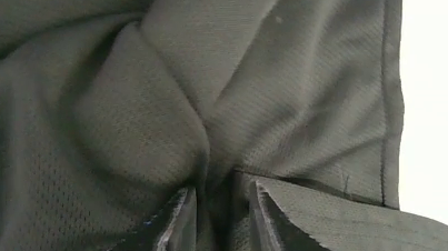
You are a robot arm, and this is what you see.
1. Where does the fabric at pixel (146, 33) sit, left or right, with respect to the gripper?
left
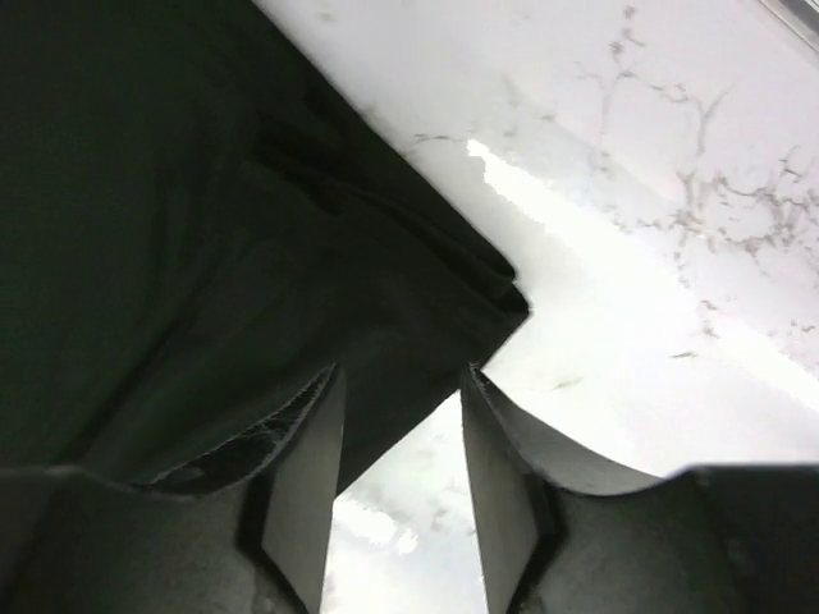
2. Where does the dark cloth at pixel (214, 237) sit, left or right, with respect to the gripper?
left
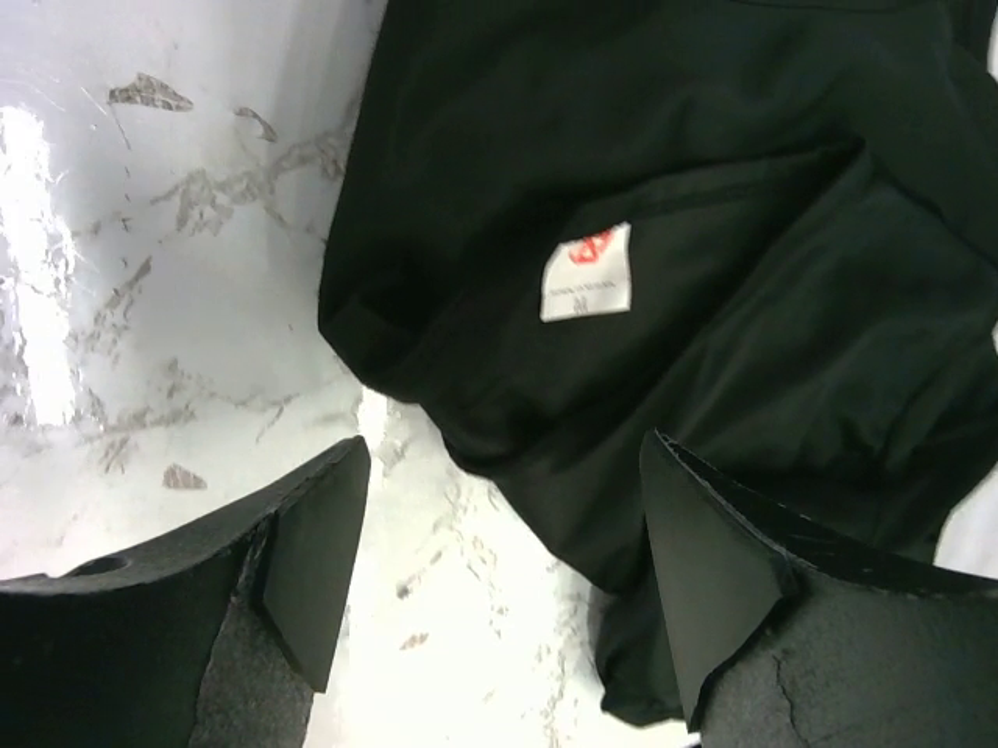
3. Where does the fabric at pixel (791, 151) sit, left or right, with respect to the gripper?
right
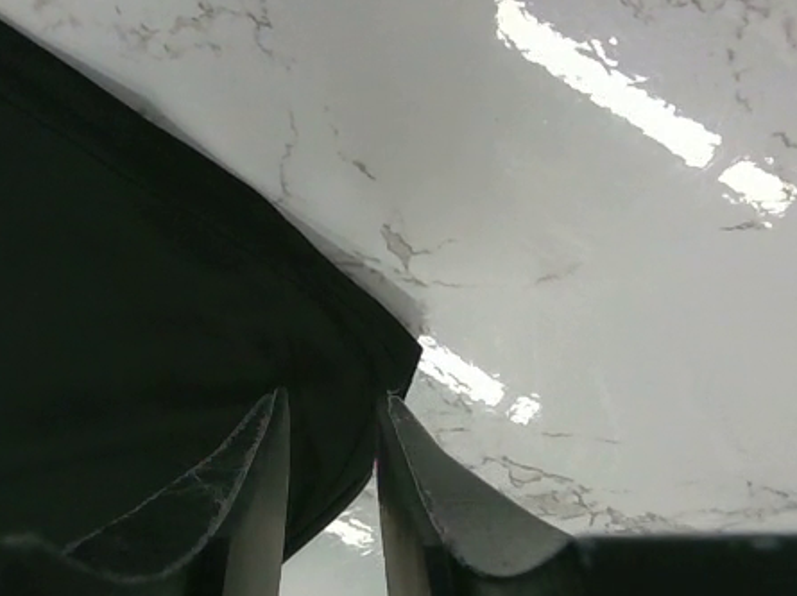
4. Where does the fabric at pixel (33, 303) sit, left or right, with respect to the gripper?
left
